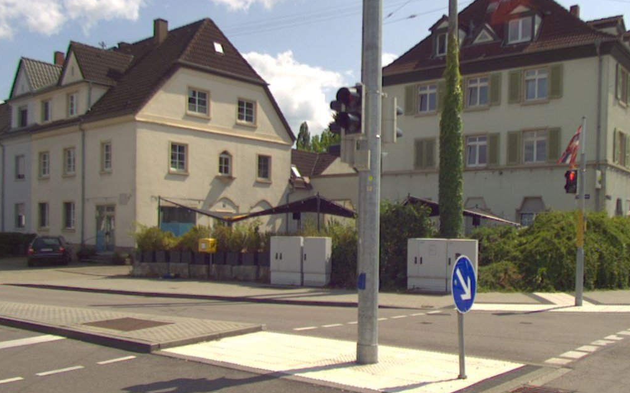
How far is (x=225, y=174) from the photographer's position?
34866 millimetres

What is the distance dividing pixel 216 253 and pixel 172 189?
11502 mm

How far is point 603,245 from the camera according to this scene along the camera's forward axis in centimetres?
1794

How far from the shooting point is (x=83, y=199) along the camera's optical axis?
112ft

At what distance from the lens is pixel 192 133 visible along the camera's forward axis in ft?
109

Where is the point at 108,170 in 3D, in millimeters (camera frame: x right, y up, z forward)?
(-10691, 1287, 32888)

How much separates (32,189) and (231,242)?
22.7m

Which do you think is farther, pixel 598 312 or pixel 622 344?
pixel 598 312

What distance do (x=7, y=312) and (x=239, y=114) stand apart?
25610mm

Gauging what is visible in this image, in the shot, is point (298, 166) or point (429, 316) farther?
point (298, 166)

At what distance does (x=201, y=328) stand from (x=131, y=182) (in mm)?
23250

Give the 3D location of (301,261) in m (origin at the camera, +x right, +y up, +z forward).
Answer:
(-0.39, -1.98, 19.26)

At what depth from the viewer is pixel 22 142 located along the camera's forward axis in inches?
1564

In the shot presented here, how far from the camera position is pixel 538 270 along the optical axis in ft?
55.7

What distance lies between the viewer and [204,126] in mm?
33778

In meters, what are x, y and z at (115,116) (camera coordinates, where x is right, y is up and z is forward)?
(-9.82, 3.81, 31.50)

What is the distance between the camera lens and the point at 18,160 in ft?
133

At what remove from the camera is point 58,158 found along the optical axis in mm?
36525

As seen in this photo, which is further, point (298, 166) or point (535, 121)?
point (298, 166)

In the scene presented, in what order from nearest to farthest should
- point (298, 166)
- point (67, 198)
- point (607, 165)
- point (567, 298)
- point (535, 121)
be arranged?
1. point (567, 298)
2. point (607, 165)
3. point (535, 121)
4. point (67, 198)
5. point (298, 166)

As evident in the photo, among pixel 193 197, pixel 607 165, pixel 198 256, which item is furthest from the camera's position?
pixel 193 197

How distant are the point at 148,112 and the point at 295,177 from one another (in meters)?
10.8

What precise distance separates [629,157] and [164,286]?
78.7 ft
